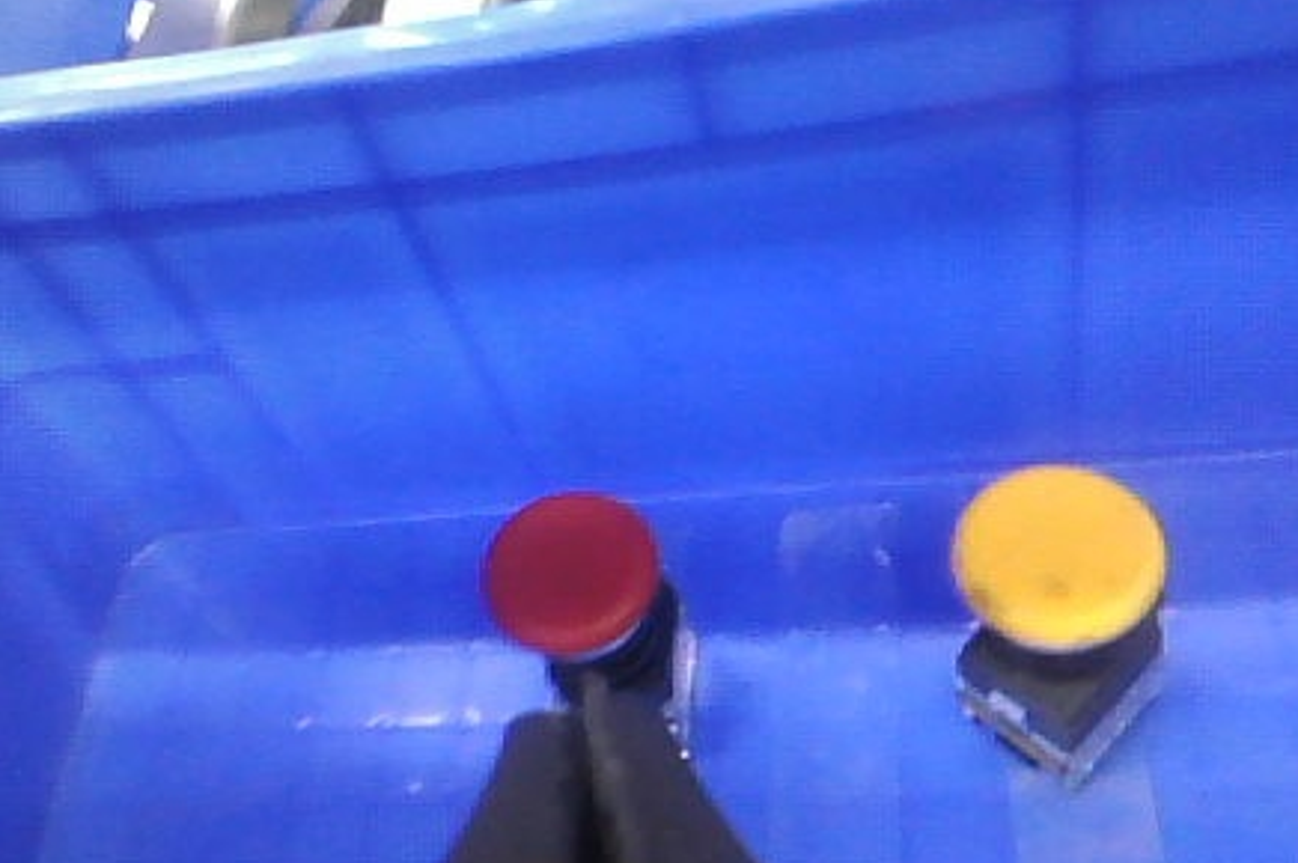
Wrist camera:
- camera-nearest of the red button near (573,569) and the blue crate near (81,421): The red button
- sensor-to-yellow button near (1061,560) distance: 11 inches
